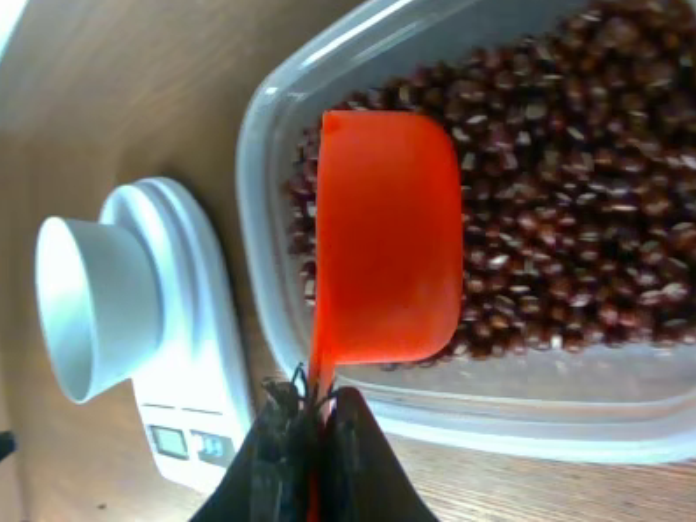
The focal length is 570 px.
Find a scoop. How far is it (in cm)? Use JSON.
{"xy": [388, 174], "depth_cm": 12.0}
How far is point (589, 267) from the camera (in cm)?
14.8
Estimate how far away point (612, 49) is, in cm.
13.9
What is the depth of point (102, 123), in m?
0.528
